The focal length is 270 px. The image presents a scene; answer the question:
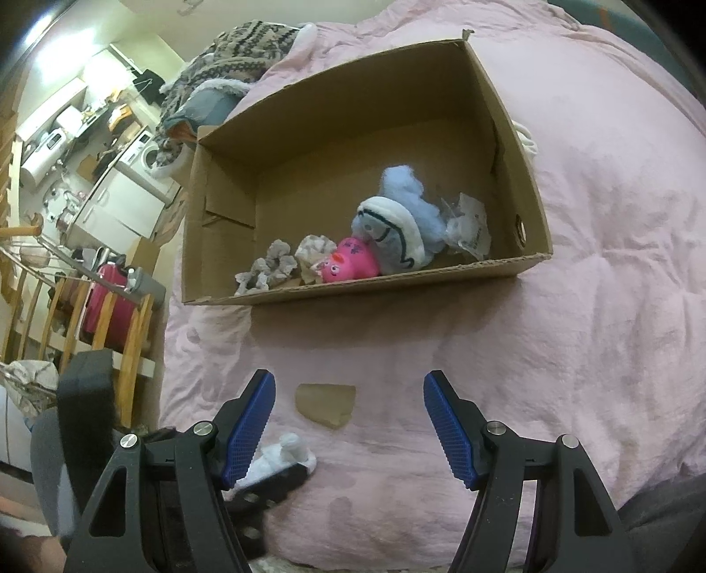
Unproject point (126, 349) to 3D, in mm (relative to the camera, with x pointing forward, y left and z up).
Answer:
(1131, 1266, -249)

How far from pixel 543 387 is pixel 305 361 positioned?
0.630ft

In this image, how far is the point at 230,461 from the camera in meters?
0.065

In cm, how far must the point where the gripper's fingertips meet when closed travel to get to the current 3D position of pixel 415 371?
7.9

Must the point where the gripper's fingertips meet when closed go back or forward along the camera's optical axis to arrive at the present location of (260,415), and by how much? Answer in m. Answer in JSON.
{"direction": "back", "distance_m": 0.033}

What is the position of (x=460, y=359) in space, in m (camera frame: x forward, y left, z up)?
(0.179, -0.077, -0.038)

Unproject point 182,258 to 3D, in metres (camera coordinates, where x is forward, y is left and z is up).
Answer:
(0.216, 0.158, 0.044)

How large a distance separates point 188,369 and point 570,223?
463 mm

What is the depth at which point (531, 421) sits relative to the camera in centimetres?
13.3

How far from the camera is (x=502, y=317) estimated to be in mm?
174

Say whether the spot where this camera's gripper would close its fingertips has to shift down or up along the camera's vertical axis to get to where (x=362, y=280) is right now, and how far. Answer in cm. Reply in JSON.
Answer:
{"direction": "up", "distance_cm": 5.0}

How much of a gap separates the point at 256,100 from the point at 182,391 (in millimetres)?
656

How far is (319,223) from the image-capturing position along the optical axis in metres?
0.273

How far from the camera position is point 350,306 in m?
0.240

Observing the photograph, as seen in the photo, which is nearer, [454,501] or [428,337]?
[454,501]

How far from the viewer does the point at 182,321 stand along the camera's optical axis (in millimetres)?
385

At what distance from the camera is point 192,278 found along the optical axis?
0.224m

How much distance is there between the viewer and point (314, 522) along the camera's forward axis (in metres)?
0.146

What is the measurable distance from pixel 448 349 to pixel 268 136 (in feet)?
0.891

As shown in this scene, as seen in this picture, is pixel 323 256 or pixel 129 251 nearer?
pixel 323 256

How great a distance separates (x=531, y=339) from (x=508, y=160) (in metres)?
0.122

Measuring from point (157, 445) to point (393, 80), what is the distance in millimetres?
283

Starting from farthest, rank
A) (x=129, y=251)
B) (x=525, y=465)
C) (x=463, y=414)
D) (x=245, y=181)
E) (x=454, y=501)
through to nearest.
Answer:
1. (x=129, y=251)
2. (x=245, y=181)
3. (x=454, y=501)
4. (x=463, y=414)
5. (x=525, y=465)

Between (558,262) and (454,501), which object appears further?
(558,262)

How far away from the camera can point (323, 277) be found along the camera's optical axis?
0.218 m

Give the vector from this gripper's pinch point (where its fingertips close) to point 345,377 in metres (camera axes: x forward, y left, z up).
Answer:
(0.085, 0.006, -0.022)

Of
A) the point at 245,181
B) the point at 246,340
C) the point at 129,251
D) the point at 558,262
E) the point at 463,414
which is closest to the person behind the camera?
the point at 463,414
